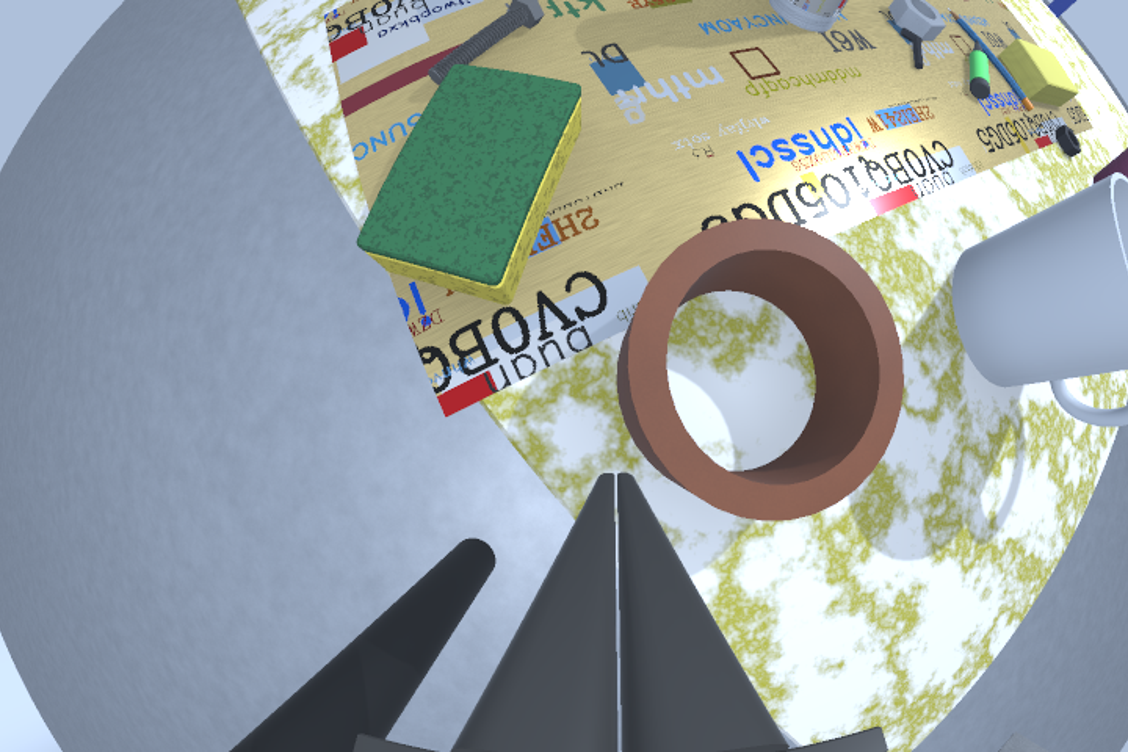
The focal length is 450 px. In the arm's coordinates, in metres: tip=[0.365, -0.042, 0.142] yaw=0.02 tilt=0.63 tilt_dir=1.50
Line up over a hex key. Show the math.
Hex key: pixel (915, 46)
Spot straight below the gripper: (608, 464)
Gap right in the image: about 0.225 m
Gap up in the image: about 0.275 m
Image right, in the arm's axes = (cos(yaw), sin(yaw)) = (cos(0.02), sin(0.02)) = (1.000, 0.020)
Image up, in the arm's axes = (-sin(yaw), cos(yaw)) = (-0.020, 1.000)
Move = gap right * image right + gap up * image up = 0.225 * (1.000, 0.020) + 0.275 * (-0.020, 1.000) = (0.220, 0.280) m
Goal = tip + move = (0.365, -0.042) + (0.220, 0.280) = (0.585, 0.238) m
Distance to move = sqrt(0.220^2 + 0.280^2) = 0.356 m
Lined up before the move (within 0.02 m)? 0.356 >= 0.02, so no
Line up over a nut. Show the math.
Nut: pixel (917, 21)
Spot straight below the gripper: (608, 464)
Gap right in the image: about 0.230 m
Gap up in the image: about 0.297 m
Image right, in the arm's axes = (cos(yaw), sin(yaw)) = (cos(0.02), sin(0.02)) = (1.000, 0.020)
Image up, in the arm's axes = (-sin(yaw), cos(yaw)) = (-0.020, 1.000)
Move = gap right * image right + gap up * image up = 0.230 * (1.000, 0.020) + 0.297 * (-0.020, 1.000) = (0.224, 0.302) m
Goal = tip + move = (0.365, -0.042) + (0.224, 0.302) = (0.589, 0.260) m
Distance to move = sqrt(0.224^2 + 0.302^2) = 0.376 m
Lined up before the move (within 0.02 m)? 0.376 >= 0.02, so no
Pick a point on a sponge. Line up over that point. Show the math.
Sponge: pixel (475, 180)
Spot straight below the gripper: (608, 464)
Gap right in the image: about -0.050 m
Gap up in the image: about 0.104 m
Image right, in the arm's axes = (cos(yaw), sin(yaw)) = (cos(0.02), sin(0.02)) = (1.000, 0.020)
Image up, in the arm's axes = (-sin(yaw), cos(yaw)) = (-0.020, 1.000)
Move = gap right * image right + gap up * image up = -0.050 * (1.000, 0.020) + 0.104 * (-0.020, 1.000) = (-0.052, 0.103) m
Goal = tip + move = (0.365, -0.042) + (-0.052, 0.103) = (0.313, 0.061) m
Distance to move = sqrt((-0.052)^2 + 0.103^2) = 0.115 m
Lined up before the move (within 0.02 m)? 0.115 >= 0.02, so no
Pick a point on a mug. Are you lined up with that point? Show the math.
Mug: pixel (1072, 298)
Spot straight below the gripper: (608, 464)
Gap right in the image: about 0.189 m
Gap up in the image: about 0.057 m
Image right, in the arm's axes = (cos(yaw), sin(yaw)) = (cos(0.02), sin(0.02)) = (1.000, 0.020)
Image up, in the arm's axes = (-sin(yaw), cos(yaw)) = (-0.020, 1.000)
Move = gap right * image right + gap up * image up = 0.189 * (1.000, 0.020) + 0.057 * (-0.020, 1.000) = (0.188, 0.061) m
Goal = tip + move = (0.365, -0.042) + (0.188, 0.061) = (0.553, 0.019) m
Distance to move = sqrt(0.188^2 + 0.061^2) = 0.198 m
Lined up (within 0.02 m)? 0.198 >= 0.02, so no
